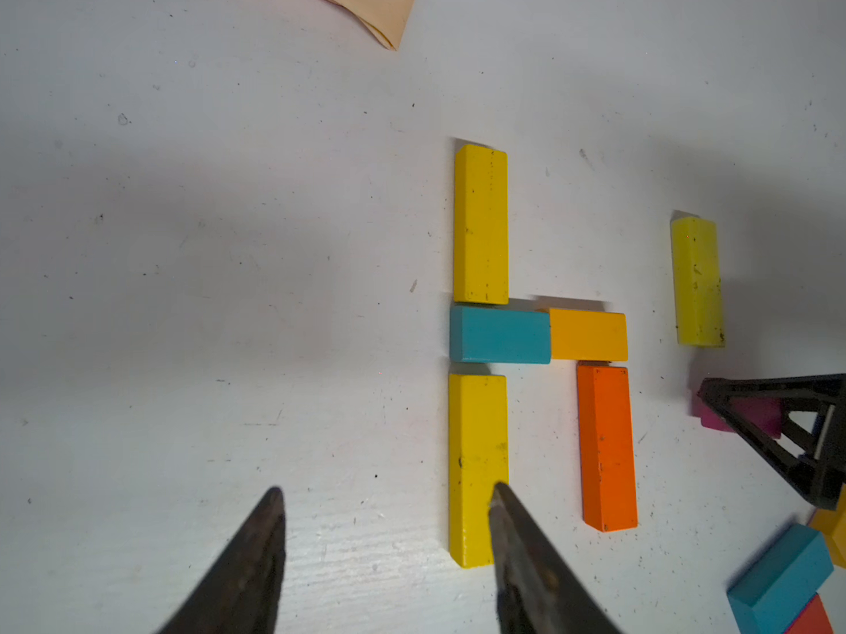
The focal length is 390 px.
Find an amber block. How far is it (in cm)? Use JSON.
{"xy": [588, 334], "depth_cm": 24.2}
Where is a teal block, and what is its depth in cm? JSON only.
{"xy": [499, 334], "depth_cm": 22.1}
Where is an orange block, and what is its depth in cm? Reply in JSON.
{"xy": [605, 446], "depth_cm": 23.5}
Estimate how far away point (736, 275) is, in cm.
31.4
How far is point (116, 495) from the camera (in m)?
0.17
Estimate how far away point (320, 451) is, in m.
0.20
